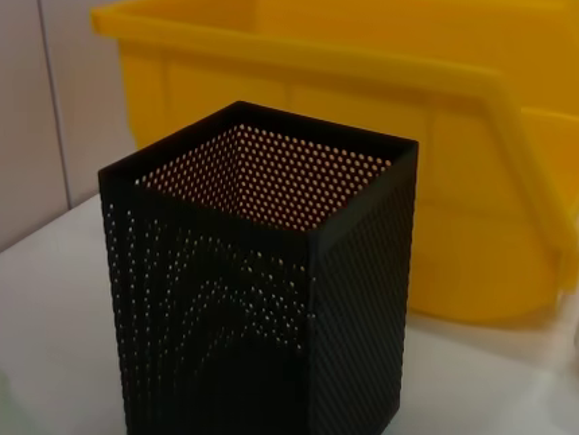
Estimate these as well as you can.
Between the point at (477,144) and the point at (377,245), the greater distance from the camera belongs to the point at (477,144).
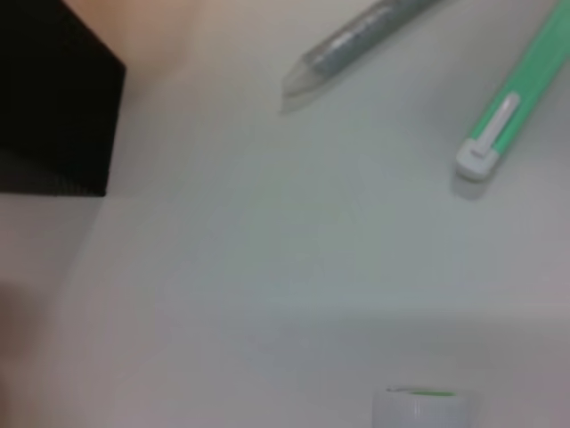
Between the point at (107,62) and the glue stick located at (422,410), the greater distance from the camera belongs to the point at (107,62).
